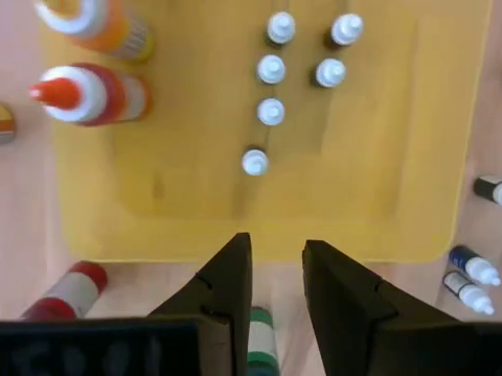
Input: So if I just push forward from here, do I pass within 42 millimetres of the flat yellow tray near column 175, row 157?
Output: no
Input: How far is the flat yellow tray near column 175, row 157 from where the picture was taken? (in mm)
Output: about 271 millimetres
